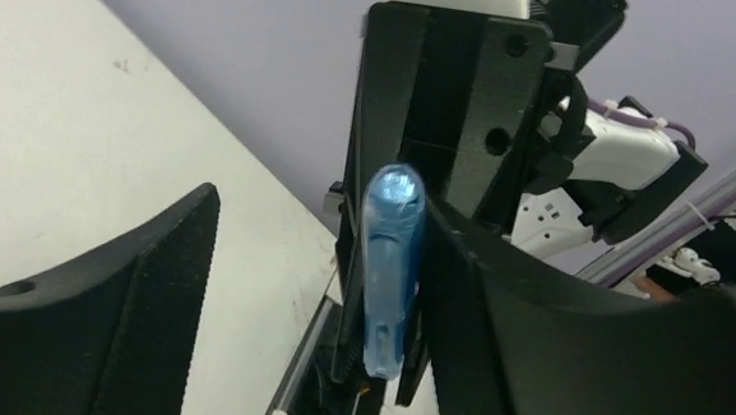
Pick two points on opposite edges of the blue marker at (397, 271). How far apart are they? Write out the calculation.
Physical size ~ 1.3 cm
Endpoints: (365, 271), (417, 271)
Size in pixels = 417 - 365 = 52 px
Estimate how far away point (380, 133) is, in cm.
16.7
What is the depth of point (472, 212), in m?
0.154
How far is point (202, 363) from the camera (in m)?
0.478
